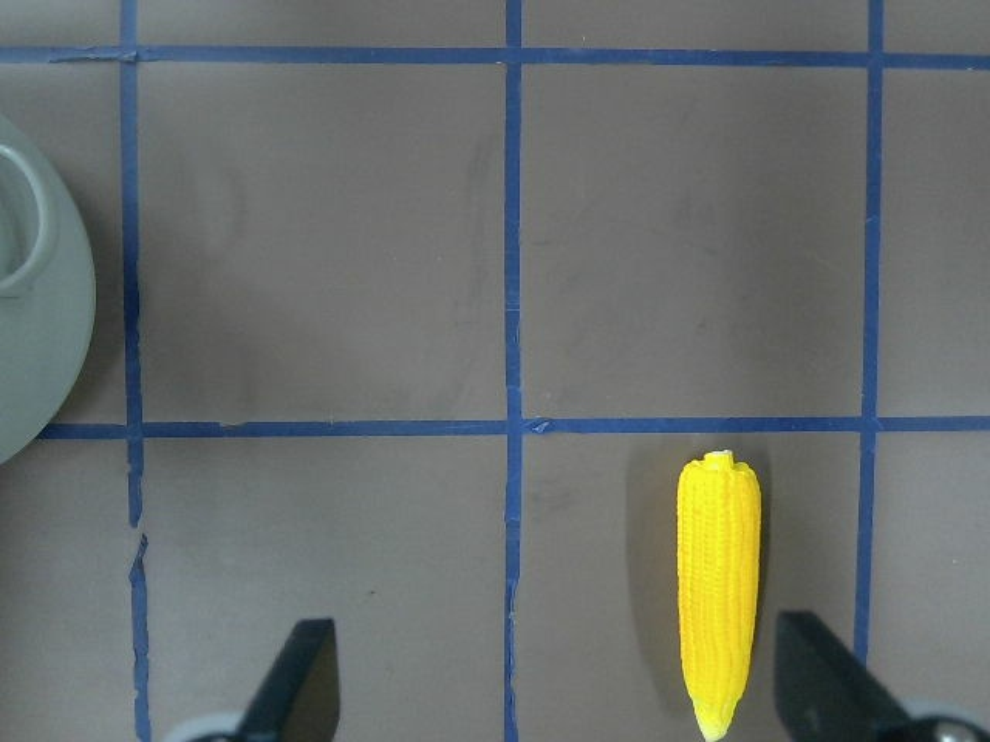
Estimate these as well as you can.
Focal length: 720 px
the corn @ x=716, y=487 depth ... 0.434 m
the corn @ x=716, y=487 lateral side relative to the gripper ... right
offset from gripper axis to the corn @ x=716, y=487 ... right by 0.118 m, then down by 0.040 m
